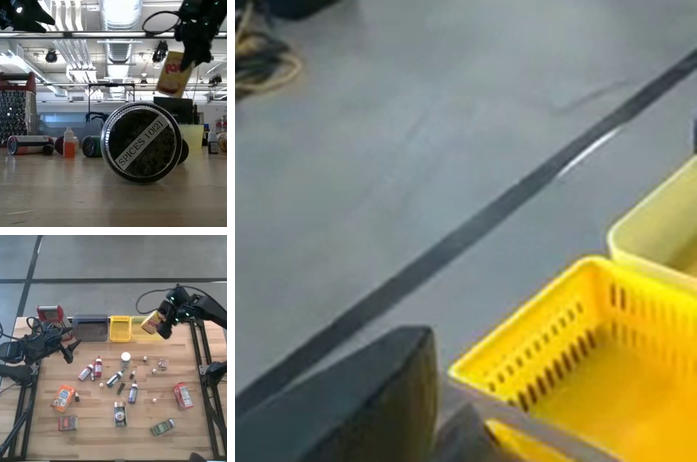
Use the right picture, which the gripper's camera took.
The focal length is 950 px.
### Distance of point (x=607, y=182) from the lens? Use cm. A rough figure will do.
~221 cm

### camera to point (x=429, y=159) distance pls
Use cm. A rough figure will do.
~248 cm

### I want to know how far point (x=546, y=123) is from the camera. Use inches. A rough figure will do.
~98 in

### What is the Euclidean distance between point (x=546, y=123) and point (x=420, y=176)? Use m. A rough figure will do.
~0.36 m

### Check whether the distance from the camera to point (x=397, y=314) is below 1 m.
no

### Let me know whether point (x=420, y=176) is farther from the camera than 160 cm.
yes

